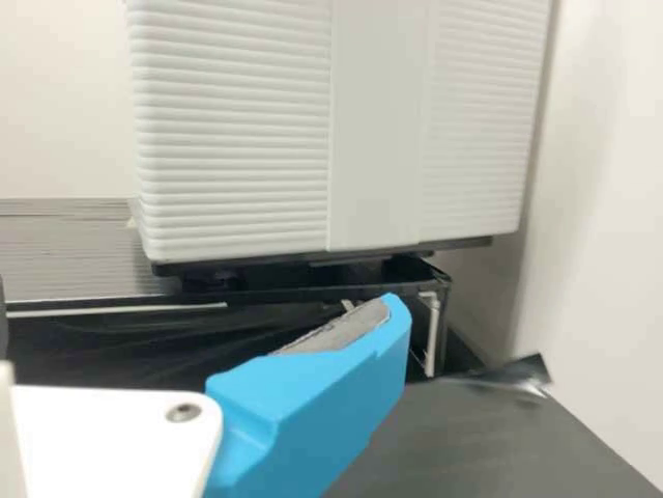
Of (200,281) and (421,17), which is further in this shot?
(200,281)

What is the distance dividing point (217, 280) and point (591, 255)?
0.306m

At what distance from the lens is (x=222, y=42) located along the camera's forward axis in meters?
0.288

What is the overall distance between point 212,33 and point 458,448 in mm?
262

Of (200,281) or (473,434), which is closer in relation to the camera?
(473,434)

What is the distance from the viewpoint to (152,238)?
1.006 ft

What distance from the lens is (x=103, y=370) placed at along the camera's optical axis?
61.1 centimetres

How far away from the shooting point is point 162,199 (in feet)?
0.986

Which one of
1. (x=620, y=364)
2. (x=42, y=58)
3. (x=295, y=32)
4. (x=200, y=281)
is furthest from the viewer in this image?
(x=42, y=58)

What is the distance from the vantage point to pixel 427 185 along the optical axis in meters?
0.371

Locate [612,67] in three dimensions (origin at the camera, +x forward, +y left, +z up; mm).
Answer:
(335, -201, 129)

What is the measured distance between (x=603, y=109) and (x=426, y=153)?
13.1cm

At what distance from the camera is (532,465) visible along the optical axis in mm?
181

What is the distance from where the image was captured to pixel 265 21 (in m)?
0.292

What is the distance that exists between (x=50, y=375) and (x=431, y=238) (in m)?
0.518

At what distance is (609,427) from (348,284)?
0.759 feet

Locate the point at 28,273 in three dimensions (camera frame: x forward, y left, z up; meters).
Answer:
(0.423, 0.272, -0.023)

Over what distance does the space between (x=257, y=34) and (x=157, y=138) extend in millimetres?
90

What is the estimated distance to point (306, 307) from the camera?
2.569 ft

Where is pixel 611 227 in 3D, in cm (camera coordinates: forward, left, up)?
(34.7, -20.7, 1.5)

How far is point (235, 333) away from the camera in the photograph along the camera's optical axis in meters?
0.700

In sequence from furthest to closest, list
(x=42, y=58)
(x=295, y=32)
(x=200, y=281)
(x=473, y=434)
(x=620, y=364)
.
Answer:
(x=42, y=58), (x=200, y=281), (x=620, y=364), (x=295, y=32), (x=473, y=434)
